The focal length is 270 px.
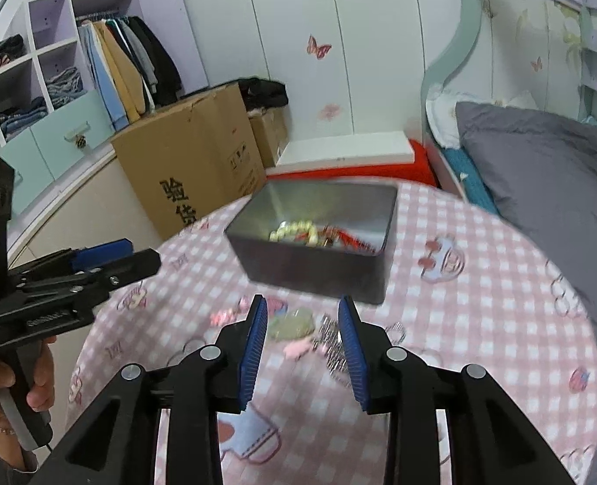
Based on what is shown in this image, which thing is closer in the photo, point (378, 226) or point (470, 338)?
point (470, 338)

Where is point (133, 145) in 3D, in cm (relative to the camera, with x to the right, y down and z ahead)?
(-57.9, -33.6, 77.1)

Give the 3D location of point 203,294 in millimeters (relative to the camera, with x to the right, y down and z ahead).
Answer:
(-103, 56, 276)

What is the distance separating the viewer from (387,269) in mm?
218

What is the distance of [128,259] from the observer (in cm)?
14.6

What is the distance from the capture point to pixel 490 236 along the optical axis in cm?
24.6

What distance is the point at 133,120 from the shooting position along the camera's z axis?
89.8 centimetres

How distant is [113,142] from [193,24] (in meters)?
0.818

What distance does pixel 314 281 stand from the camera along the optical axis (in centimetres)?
23.0

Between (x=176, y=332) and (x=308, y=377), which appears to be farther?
(x=176, y=332)

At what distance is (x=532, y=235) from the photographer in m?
0.470

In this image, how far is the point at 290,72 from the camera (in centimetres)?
116.3

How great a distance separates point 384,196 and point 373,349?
7.58 inches

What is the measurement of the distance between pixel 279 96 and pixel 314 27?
40.8cm

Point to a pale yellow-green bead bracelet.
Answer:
[293,232]

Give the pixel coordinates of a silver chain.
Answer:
(332, 344)

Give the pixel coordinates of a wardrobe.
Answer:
(62, 96)

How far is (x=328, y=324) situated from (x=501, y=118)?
46.19 inches

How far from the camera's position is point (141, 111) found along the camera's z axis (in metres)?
0.926

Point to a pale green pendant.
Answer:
[293, 322]

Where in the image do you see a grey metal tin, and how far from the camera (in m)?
[314,265], 0.214 m

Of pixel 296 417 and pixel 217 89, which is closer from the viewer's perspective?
pixel 296 417
